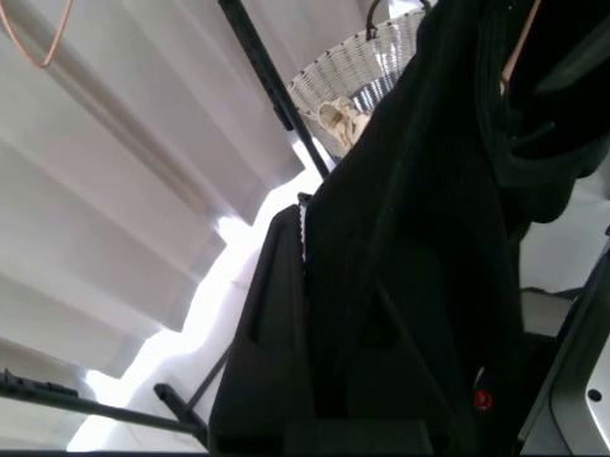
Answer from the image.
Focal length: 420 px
The camera sees point x=168, y=306 at a depth of 1222 mm.
Point x=10, y=437 is at a depth of 1017 mm.
The distance from the camera to point x=195, y=169 is 1113 mm.
Depth comparison of point x=211, y=238 and point x=103, y=258: the farther is point x=211, y=238.
Point x=244, y=164 sits 1234 mm from the camera.
